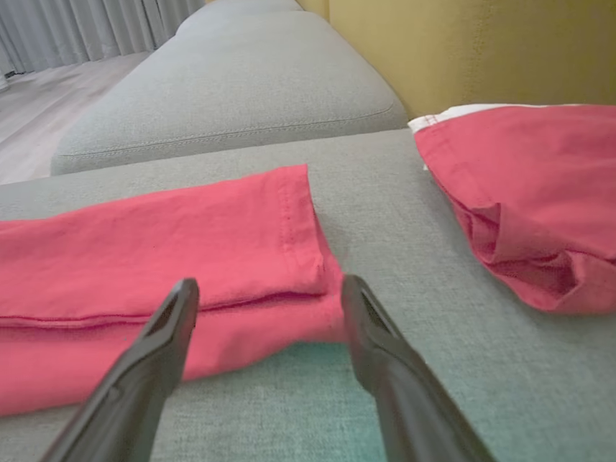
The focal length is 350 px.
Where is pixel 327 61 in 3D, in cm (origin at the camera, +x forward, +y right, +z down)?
(64.5, 3.2, -29.3)

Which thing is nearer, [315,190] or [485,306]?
[485,306]

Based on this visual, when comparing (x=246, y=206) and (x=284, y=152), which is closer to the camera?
(x=246, y=206)

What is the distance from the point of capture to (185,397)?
12.8 cm

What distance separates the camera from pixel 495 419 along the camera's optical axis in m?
0.124

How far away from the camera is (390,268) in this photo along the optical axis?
0.598 ft

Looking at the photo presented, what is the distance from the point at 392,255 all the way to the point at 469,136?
92 mm

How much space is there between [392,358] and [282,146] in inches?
11.02

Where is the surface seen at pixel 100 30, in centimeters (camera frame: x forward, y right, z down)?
(293.8, -176.9, -172.2)

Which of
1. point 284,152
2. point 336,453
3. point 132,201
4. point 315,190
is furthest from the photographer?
point 284,152

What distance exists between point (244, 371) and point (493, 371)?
9.5cm

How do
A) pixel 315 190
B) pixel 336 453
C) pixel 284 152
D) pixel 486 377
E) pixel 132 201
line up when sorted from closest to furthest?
pixel 336 453 → pixel 486 377 → pixel 132 201 → pixel 315 190 → pixel 284 152

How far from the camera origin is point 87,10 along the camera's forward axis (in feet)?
9.338

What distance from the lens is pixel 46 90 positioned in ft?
7.711

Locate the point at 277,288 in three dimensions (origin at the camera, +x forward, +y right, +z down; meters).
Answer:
(0.147, -0.013, 0.024)

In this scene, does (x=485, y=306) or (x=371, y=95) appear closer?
(x=485, y=306)

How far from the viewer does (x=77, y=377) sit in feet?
0.412

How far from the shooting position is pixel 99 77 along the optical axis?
2426 mm

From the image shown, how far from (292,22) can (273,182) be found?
952 mm

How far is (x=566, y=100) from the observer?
0.454 metres

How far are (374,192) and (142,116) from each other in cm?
41.3

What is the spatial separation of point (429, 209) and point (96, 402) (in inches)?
8.04

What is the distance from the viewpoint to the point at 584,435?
0.392ft
